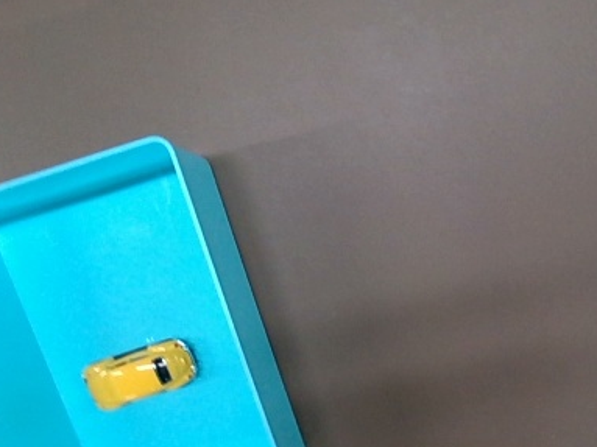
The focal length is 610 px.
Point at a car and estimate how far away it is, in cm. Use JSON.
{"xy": [141, 377], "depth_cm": 54.5}
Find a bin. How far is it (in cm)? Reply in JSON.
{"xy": [245, 324], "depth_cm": 50.3}
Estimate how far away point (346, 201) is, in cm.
54.1
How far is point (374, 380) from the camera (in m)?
0.58
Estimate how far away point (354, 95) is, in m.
0.52
